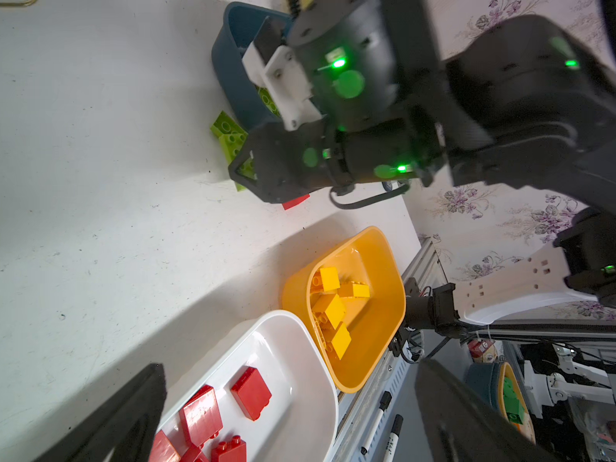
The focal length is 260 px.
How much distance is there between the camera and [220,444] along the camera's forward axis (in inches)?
10.24

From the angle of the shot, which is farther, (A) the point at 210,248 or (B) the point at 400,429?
(B) the point at 400,429

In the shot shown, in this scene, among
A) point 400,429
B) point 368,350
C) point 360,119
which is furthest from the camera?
point 400,429

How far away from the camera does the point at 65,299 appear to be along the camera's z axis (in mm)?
204

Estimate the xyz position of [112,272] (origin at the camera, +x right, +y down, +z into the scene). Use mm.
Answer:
(-181, 36, 230)

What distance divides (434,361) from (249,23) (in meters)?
0.446

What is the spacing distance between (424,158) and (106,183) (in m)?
0.280

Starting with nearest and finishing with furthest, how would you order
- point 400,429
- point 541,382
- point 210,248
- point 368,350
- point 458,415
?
point 458,415
point 210,248
point 368,350
point 400,429
point 541,382

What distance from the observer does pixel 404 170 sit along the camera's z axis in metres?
0.181

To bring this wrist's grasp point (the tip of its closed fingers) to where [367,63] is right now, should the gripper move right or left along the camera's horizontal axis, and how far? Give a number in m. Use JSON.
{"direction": "right", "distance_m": 0.037}

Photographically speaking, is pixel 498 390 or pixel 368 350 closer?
pixel 368 350

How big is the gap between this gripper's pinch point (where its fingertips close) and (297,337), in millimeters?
218

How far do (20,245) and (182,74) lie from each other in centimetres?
24.8

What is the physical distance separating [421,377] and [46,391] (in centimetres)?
26.3

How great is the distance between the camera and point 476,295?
438mm

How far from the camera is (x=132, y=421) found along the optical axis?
0.240 ft

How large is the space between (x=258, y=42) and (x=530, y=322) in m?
0.910

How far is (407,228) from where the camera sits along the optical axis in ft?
2.388

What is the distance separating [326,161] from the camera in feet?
0.678

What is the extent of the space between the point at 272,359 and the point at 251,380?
0.147 feet

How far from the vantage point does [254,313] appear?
327 millimetres

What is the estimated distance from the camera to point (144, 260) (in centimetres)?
25.0

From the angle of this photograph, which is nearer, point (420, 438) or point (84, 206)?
point (84, 206)

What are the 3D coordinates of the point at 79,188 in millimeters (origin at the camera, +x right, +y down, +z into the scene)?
(-209, -37, 224)

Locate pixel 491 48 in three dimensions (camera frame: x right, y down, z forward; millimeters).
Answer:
(104, -97, 152)

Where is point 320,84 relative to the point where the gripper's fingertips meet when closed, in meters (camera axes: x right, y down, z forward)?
(0.013, -0.128, 0.053)

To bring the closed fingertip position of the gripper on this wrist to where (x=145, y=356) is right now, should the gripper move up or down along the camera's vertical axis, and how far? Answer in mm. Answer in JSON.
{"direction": "down", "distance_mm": 60}
